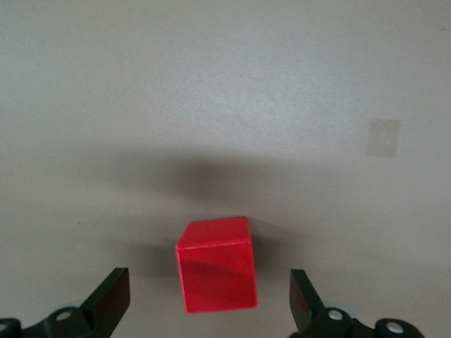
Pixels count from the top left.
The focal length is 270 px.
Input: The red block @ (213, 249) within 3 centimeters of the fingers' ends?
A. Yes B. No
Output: A. Yes
